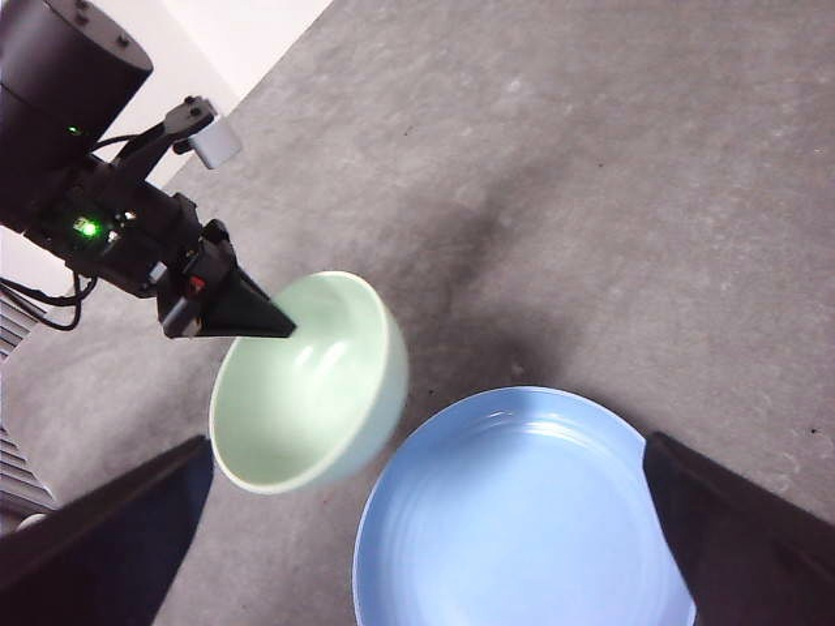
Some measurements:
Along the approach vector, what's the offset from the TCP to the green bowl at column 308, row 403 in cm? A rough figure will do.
Along the gripper's pointing direction, the green bowl lies ahead of the fingertips by 24 cm.
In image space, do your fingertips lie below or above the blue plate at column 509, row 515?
The fingertips appear above the blue plate at column 509, row 515 in the image.
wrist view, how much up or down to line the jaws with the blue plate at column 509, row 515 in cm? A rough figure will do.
For the arm to point straight at the blue plate, its up/down shift in the gripper's own frame is 18 cm down.
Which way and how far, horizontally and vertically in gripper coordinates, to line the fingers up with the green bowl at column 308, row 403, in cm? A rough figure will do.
In the gripper's own frame, pointing the fingers straight at the green bowl at column 308, row 403 calls for a shift of 8 cm left and 13 cm down.
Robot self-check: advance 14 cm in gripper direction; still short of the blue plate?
Yes
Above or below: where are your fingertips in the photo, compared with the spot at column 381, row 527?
The fingertips appear above the spot at column 381, row 527 in the photo.
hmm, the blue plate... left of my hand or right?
Relative to the end effector, the blue plate falls on the right.
